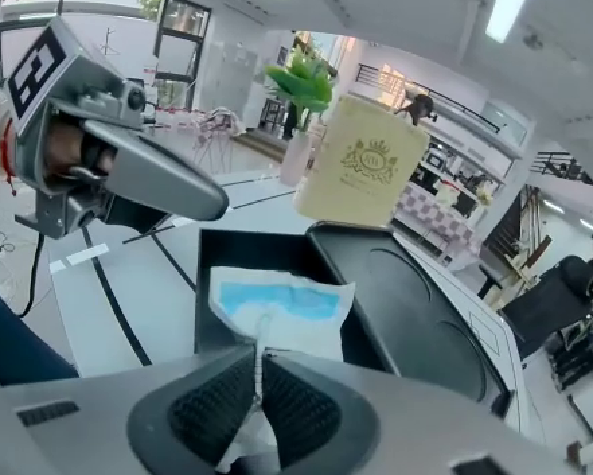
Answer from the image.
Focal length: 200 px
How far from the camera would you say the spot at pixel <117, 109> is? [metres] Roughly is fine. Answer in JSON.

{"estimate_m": 0.10}

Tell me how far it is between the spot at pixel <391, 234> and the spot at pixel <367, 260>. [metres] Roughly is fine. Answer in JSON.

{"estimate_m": 0.10}

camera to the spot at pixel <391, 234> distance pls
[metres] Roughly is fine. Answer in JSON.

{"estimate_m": 0.28}

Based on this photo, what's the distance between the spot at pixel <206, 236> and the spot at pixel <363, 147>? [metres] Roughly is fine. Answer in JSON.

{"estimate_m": 0.29}

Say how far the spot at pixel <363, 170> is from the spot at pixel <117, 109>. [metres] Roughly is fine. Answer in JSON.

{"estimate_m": 0.35}

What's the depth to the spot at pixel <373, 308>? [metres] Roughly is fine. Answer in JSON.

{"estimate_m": 0.16}

